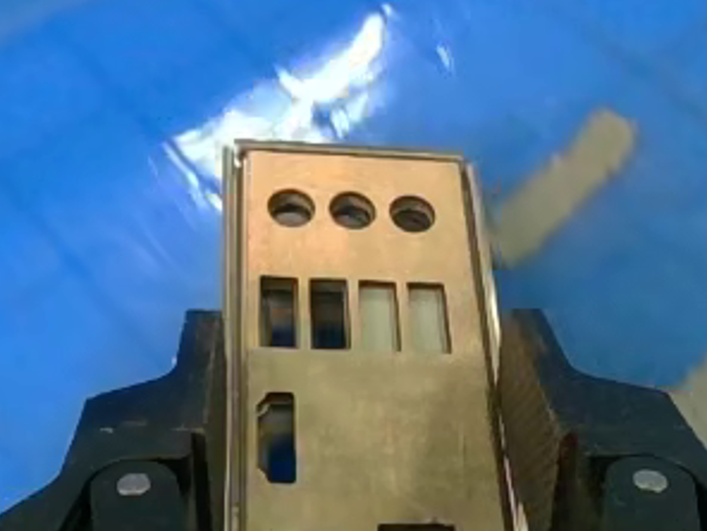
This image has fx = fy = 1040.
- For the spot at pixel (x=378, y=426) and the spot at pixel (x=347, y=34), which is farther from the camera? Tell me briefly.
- Probably the spot at pixel (x=347, y=34).
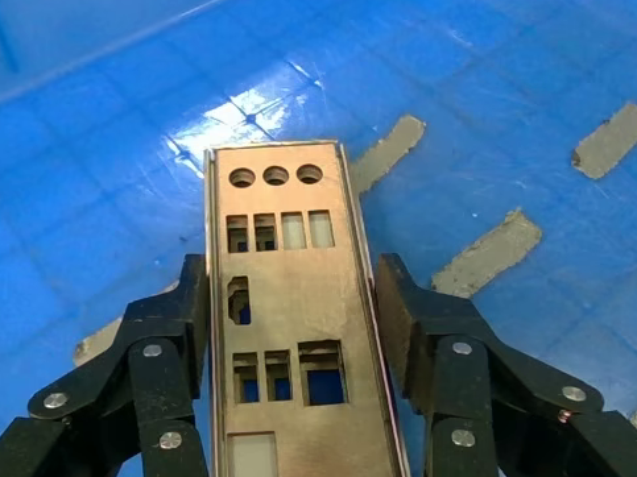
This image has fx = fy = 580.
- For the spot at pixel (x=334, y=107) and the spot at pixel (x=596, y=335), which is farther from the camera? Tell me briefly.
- Probably the spot at pixel (x=334, y=107).
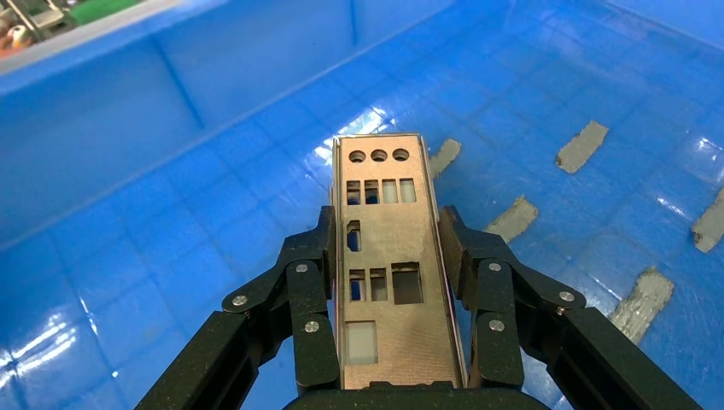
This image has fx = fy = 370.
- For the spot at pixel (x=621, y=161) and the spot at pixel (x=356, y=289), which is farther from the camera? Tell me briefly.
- Probably the spot at pixel (x=621, y=161).
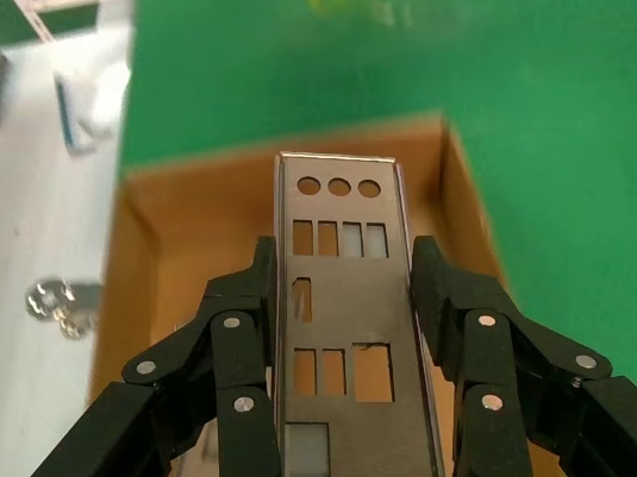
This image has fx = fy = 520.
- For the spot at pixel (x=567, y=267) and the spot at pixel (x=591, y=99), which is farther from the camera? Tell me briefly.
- Probably the spot at pixel (x=591, y=99).
